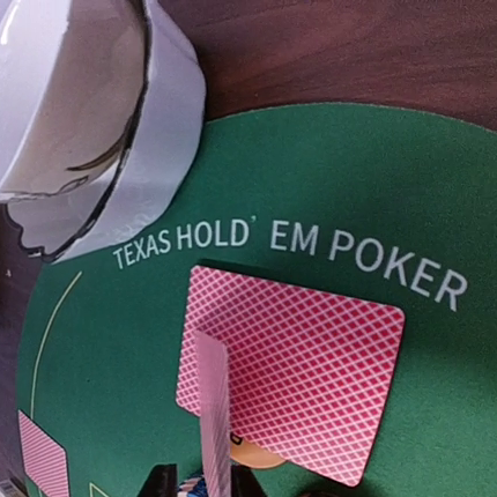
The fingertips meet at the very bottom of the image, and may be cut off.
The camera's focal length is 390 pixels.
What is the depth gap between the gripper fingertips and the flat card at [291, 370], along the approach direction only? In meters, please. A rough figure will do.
0.05 m
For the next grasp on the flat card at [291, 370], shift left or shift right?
Right
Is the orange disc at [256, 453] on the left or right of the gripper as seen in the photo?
Right
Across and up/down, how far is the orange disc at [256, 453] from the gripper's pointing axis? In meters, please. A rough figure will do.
Right: 0.02 m, down: 0.03 m
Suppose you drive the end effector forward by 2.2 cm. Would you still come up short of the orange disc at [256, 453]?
Yes
